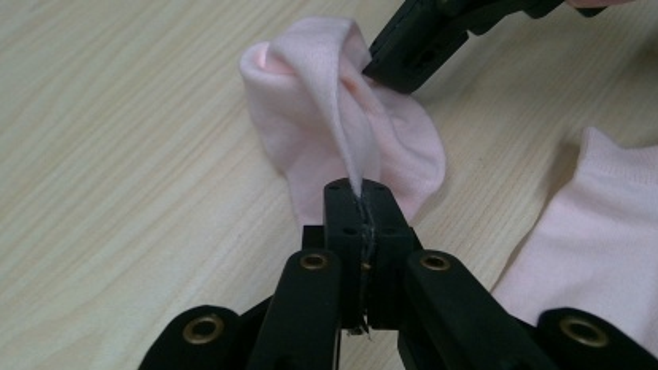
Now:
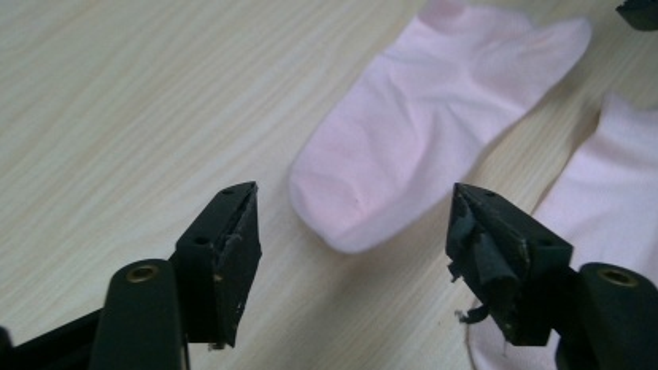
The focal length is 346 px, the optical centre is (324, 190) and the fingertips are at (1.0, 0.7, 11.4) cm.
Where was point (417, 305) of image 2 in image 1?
out of view
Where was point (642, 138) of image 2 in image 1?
[631, 185]
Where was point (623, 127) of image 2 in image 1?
[607, 172]
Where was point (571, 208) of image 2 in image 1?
[545, 276]
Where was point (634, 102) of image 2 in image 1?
[621, 135]
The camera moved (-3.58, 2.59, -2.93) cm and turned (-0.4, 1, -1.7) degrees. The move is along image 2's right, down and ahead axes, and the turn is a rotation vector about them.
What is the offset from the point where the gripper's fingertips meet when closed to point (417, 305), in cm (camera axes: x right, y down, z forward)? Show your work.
In image 1: out of view, so can't triangulate
Depth ≈ 15.0 cm
Right of the camera = (x - centre x) × depth / focal length = (417 - 324) × 15.0 / 346 = 4.0 cm
Down from the camera = (y - centre y) × depth / focal length = (305 - 190) × 15.0 / 346 = 5.0 cm
Offset = (right, down, depth) - fingertips = (4.0, 5.0, 15.0) - (1.0, 0.7, 11.4) = (3.0, 4.3, 3.6) cm
Is that point where the fingertips would close? no
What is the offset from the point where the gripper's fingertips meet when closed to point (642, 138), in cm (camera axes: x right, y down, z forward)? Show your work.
In image 1: (631, 185)
Lens distortion: small
Without the rotation = (631, 185) rotated by (0.4, -1, 1.7) degrees = (620, 192)
Parallax in y = 192 - 138 = 54 px
Pixels from centre = 192 - 190 = 2 px
Depth = (focal length × move down - pixels from centre × move ahead) / parallax = (346 × 2.59 - 2 × (-2.93)) / 54 = (896.14 - (-5.86)) / 54 = 902 / 54 = 16.7 cm
Right of the camera ≈ 15.5 cm
Down from the camera ≈ -2.5 cm
Offset = (right, down, depth) - fingertips = (15.5, -2.5, 16.7) - (1.0, 0.7, 11.4) = (14.5, -3.2, 5.3) cm
Is that point where the fingertips would close? no
